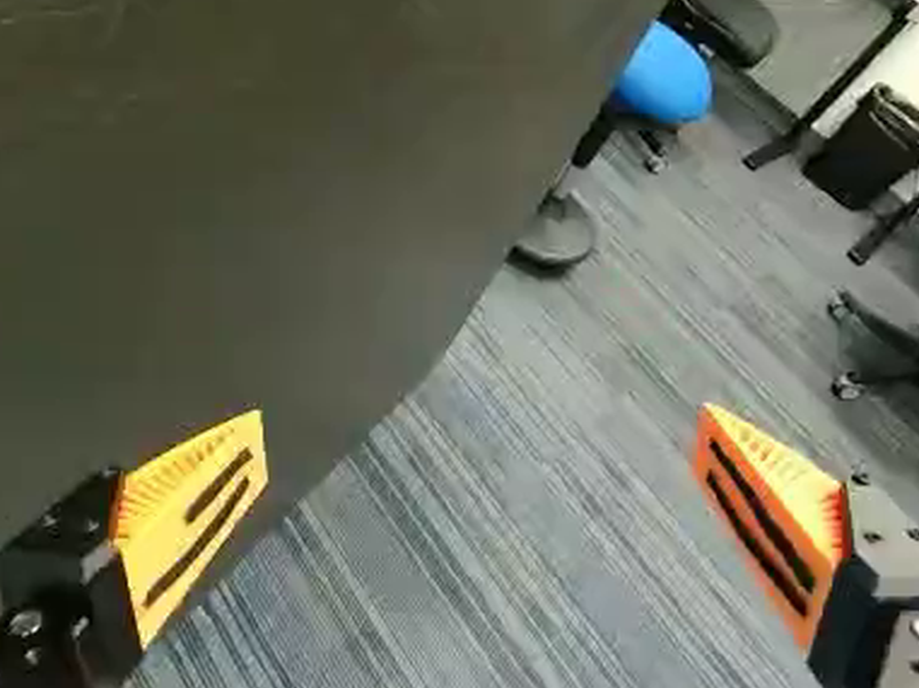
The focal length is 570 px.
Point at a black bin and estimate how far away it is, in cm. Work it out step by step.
Location: (874, 148)
Edges: (844, 124), (903, 177)
Size in the image = √((903 - 844)² + (177 - 124)²) = 79 px
Real size ≈ 32.0 cm
Distance from the camera = focal length · real size / size in the image = 570 · 32.0 / 79 = 230.9 cm
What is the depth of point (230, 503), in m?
0.168
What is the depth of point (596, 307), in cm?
148.5
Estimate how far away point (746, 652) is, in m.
1.045
